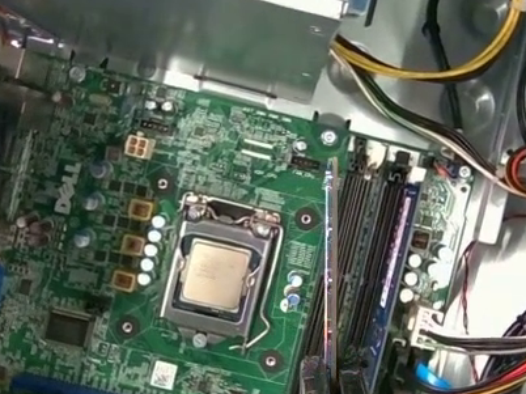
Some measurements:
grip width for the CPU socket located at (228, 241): 0.049 m
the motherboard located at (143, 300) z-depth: 0.264 m
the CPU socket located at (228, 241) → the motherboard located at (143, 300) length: 0.054 m
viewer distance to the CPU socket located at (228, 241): 0.260 m
